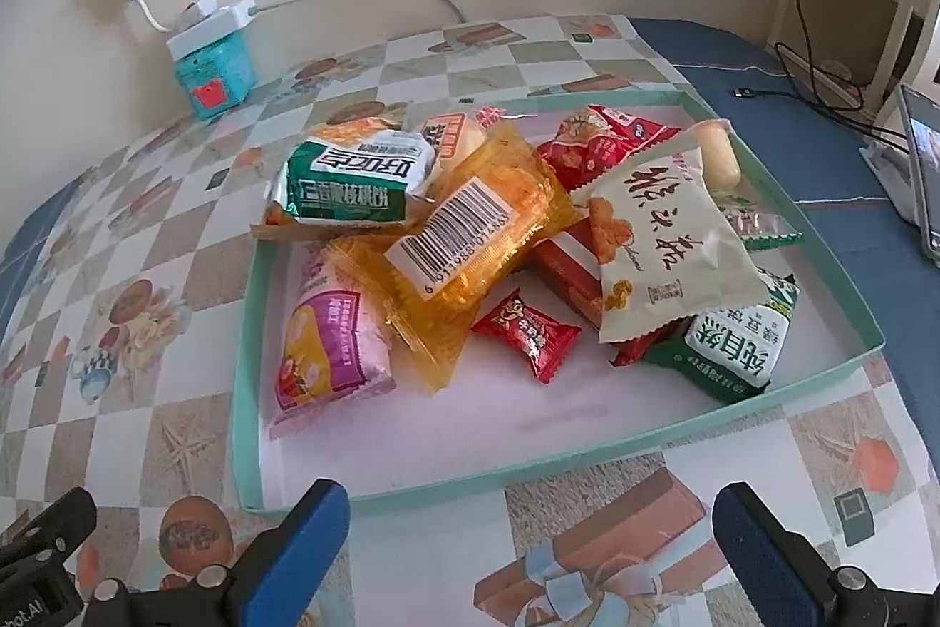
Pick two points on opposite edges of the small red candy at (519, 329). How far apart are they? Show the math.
Actual size: about 3.8 cm
Edges: (490, 311), (565, 358)
Size in the image = sqrt((565 - 490)^2 + (358 - 311)^2) = 89 px
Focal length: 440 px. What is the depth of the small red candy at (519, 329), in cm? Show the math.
Distance = focal length * actual size / size in the image = 440 * 3.8 / 89 = 18.8 cm
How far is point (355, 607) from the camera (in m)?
0.142
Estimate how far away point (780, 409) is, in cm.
18.1
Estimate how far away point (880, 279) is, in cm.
22.2
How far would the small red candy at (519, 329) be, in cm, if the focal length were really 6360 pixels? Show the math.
Distance = focal length * actual size / size in the image = 6360 * 3.8 / 89 = 271.6 cm
